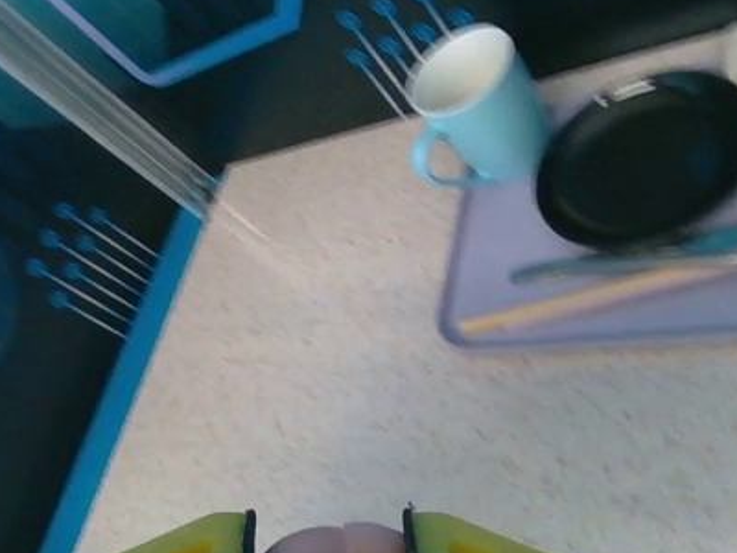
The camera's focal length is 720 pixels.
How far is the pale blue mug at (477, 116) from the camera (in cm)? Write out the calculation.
True size ≈ 11.5 cm
Endpoints: (468, 24), (484, 177)
Size in pixels = √((484 − 468)² + (177 − 24)²) = 154 px
Depth = focal length × true size / size in pixels = 720 × 11.5 / 154 = 53.8 cm
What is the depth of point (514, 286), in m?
0.527
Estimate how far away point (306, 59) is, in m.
0.694
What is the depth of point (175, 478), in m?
0.658
